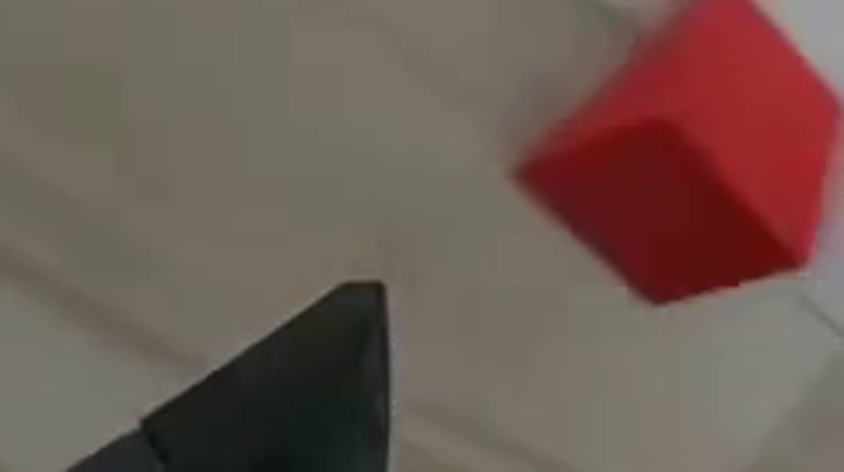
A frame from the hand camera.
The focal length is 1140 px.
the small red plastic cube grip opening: 39 mm.
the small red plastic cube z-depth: 140 mm.
